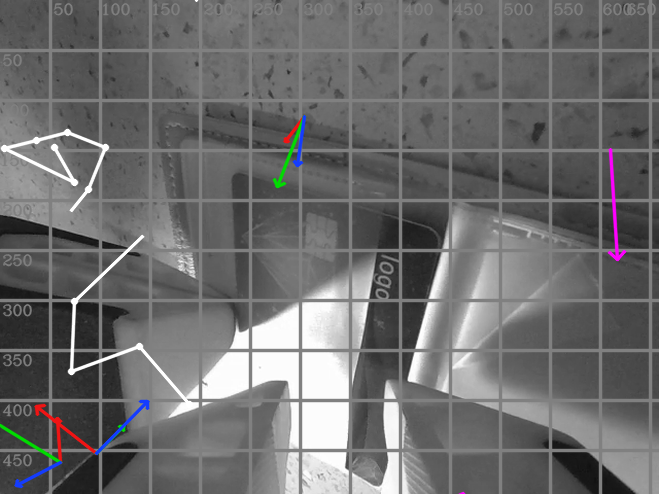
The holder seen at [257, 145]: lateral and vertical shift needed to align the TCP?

left: 20mm / up: 51mm

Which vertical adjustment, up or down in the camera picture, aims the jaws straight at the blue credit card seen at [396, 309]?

up

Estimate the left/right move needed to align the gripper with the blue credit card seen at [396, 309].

right: 14mm

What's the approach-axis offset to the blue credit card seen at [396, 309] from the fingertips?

around 8mm

